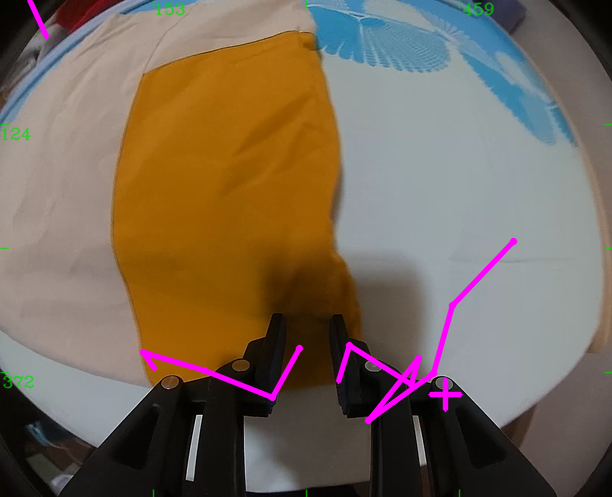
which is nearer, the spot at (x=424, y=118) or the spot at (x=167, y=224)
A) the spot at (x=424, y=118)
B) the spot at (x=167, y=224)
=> B)
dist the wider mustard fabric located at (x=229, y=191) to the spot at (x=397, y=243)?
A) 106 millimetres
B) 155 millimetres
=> A)
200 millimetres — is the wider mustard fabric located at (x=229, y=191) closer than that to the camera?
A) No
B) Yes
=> B)
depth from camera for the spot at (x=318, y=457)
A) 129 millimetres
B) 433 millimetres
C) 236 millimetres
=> A)
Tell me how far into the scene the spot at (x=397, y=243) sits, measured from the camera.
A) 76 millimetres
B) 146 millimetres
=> B)
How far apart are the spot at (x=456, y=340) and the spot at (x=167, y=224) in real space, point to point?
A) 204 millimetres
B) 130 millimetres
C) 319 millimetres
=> A)
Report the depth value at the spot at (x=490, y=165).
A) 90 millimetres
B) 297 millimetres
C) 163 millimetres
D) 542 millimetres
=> C)
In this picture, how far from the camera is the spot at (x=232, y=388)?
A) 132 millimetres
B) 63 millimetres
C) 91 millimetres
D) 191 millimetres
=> B)
